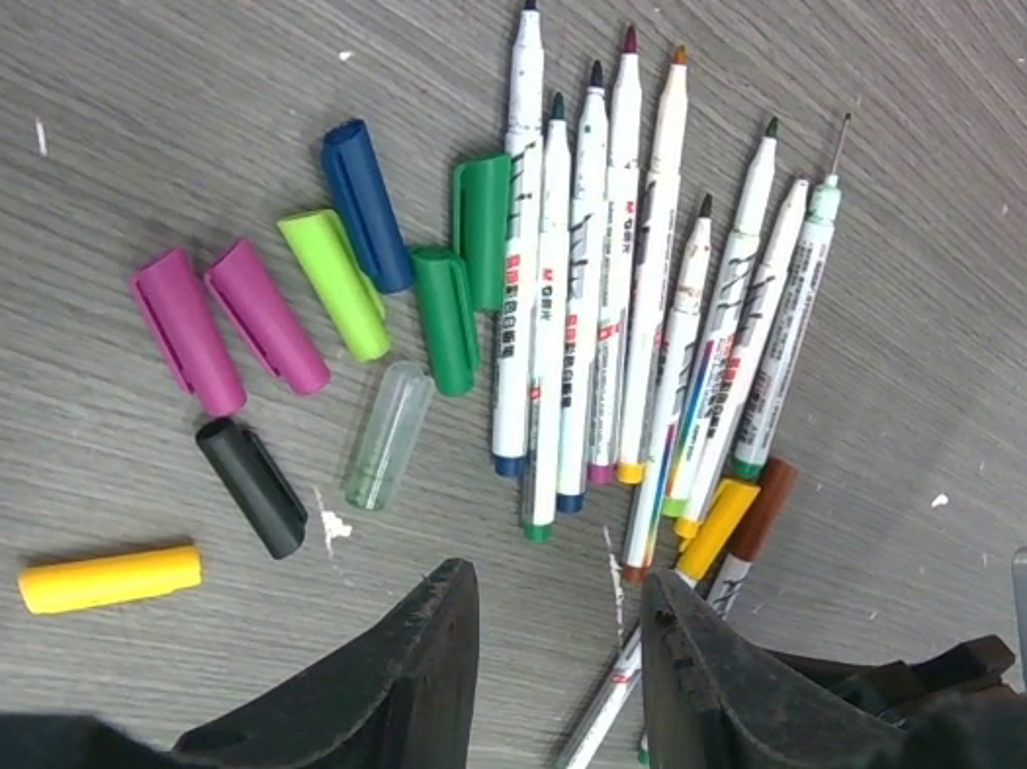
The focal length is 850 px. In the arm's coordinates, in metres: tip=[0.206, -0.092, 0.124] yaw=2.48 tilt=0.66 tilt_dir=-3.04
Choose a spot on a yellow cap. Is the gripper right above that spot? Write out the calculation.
Yellow cap: pixel (100, 582)
Going straight down, the gripper lands at: (365, 392)
Gap right in the picture ~ -0.076 m
Gap up in the picture ~ -0.036 m
Picture right, in the arm's axes = (cos(yaw), sin(yaw)) = (cos(2.48), sin(2.48)) = (-0.789, 0.614)
Picture up, in the arm's axes = (-sin(yaw), cos(yaw)) = (-0.614, -0.789)
Move = gap right * picture right + gap up * picture up = -0.076 * (-0.789, 0.614) + (-0.036) * (-0.614, -0.789) = (0.082, -0.018) m
Goal = tip + move = (0.206, -0.092) + (0.082, -0.018) = (0.288, -0.110) m
Length of the move = sqrt(0.082**2 + (-0.018)**2) = 0.084 m
Lined up (within 0.02 m)? 0.084 >= 0.02, so no
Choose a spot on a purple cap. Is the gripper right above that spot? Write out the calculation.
Purple cap: pixel (237, 274)
Going straight down, the gripper lands at: (365, 392)
Gap right in the picture ~ -0.031 m
Gap up in the picture ~ 0.038 m
Picture right, in the arm's axes = (cos(yaw), sin(yaw)) = (cos(2.48), sin(2.48)) = (-0.789, 0.614)
Picture up, in the arm's axes = (-sin(yaw), cos(yaw)) = (-0.614, -0.789)
Move = gap right * picture right + gap up * picture up = -0.031 * (-0.789, 0.614) + 0.038 * (-0.614, -0.789) = (0.001, -0.049) m
Goal = tip + move = (0.206, -0.092) + (0.001, -0.049) = (0.207, -0.141) m
Length of the move = sqrt(0.001**2 + (-0.049)**2) = 0.049 m
Lined up (within 0.02 m)? 0.049 >= 0.02, so no
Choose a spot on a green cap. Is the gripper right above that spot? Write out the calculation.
Green cap: pixel (439, 269)
Going straight down, the gripper lands at: (365, 392)
Gap right in the picture ~ 0.019 m
Gap up in the picture ~ 0.035 m
Picture right, in the arm's axes = (cos(yaw), sin(yaw)) = (cos(2.48), sin(2.48)) = (-0.789, 0.614)
Picture up, in the arm's axes = (-sin(yaw), cos(yaw)) = (-0.614, -0.789)
Move = gap right * picture right + gap up * picture up = 0.019 * (-0.789, 0.614) + 0.035 * (-0.614, -0.789) = (-0.036, -0.016) m
Goal = tip + move = (0.206, -0.092) + (-0.036, -0.016) = (0.170, -0.108) m
Length of the move = sqrt((-0.036)**2 + (-0.016)**2) = 0.039 m
Lined up (within 0.02 m)? 0.039 >= 0.02, so no
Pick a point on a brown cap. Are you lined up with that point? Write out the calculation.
Brown cap: pixel (779, 478)
Going straight down, the gripper lands at: (365, 392)
Gap right in the picture ~ 0.150 m
Gap up in the picture ~ -0.056 m
Picture right, in the arm's axes = (cos(yaw), sin(yaw)) = (cos(2.48), sin(2.48)) = (-0.789, 0.614)
Picture up, in the arm's axes = (-sin(yaw), cos(yaw)) = (-0.614, -0.789)
Move = gap right * picture right + gap up * picture up = 0.150 * (-0.789, 0.614) + (-0.056) * (-0.614, -0.789) = (-0.084, 0.136) m
Goal = tip + move = (0.206, -0.092) + (-0.084, 0.136) = (0.122, 0.044) m
Length of the move = sqrt((-0.084)**2 + 0.136**2) = 0.160 m
Lined up (within 0.02 m)? 0.160 >= 0.02, so no
